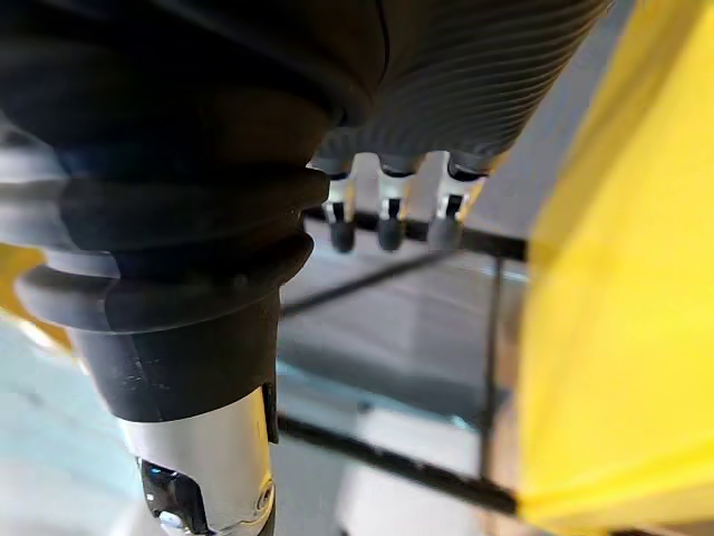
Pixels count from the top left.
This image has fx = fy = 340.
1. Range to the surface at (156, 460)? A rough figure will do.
8 cm
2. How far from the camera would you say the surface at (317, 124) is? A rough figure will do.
6 cm
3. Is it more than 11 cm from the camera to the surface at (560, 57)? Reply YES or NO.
NO
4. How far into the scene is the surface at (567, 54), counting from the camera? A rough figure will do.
7 cm
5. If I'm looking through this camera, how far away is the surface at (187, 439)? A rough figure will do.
8 cm
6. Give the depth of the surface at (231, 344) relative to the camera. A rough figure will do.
7 cm
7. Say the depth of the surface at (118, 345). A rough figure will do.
6 cm
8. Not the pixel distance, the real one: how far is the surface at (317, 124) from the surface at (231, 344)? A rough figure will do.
5 cm
